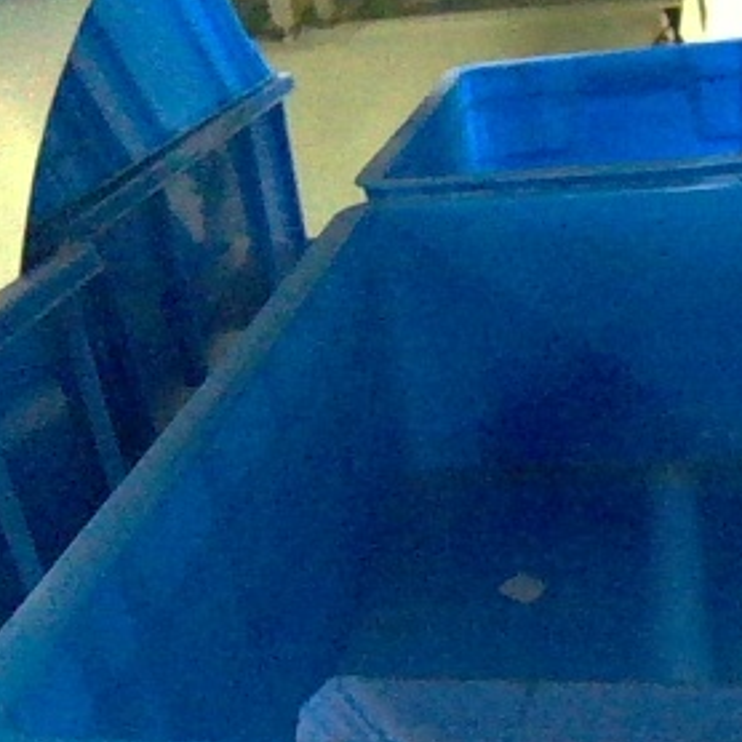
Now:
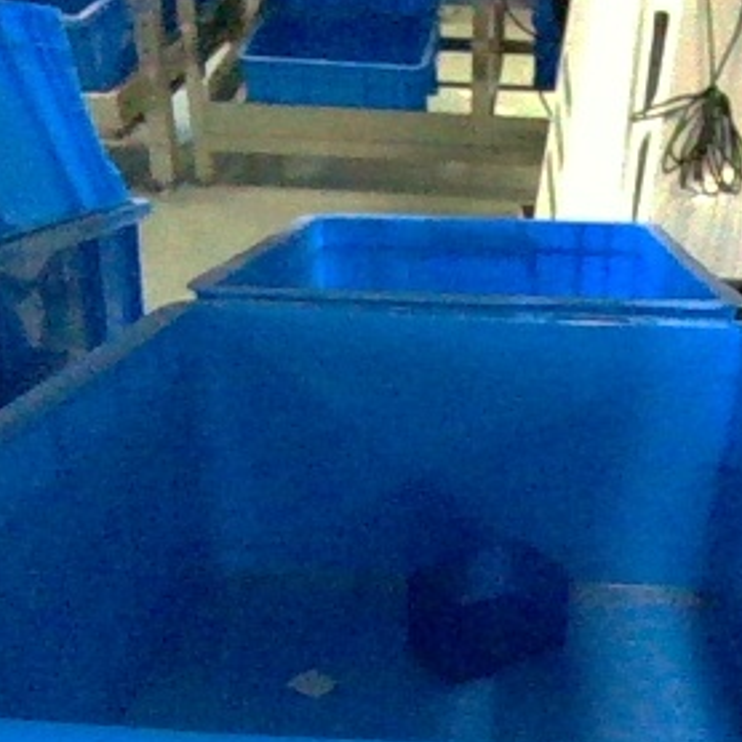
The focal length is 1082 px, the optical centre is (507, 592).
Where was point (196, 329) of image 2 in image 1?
[374, 235]
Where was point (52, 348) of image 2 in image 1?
[217, 241]
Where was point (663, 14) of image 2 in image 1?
out of view
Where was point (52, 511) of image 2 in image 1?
[274, 459]
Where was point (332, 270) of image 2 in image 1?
[483, 128]
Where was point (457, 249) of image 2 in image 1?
[612, 87]
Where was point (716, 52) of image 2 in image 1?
out of view
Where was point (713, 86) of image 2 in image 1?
out of view
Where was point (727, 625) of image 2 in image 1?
out of view
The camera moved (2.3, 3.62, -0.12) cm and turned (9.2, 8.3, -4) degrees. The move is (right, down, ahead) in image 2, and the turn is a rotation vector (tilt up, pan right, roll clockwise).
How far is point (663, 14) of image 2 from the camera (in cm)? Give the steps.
Match in image 1: out of view, so can't triangulate
Estimated depth ≈ 142.9 cm
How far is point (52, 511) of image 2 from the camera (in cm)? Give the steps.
Match in image 1: (274, 459)
Lens distortion: small
With the camera's turn undone = (274, 459) rotated by (-9.2, -8.3, 4) degrees = (110, 610)
Shift in y = 610 − 511 = 99 px
Pixels from centre = 610 − 592 = 18 px
Depth = (focal length × move down − pixels from centre × move ahead) ÷ shift = (1082 × 3.62 − 18 × (-0.12)) ÷ 99 = (3916.84 − (-2.16)) ÷ 99 = 3919 ÷ 99 = 39.6 cm
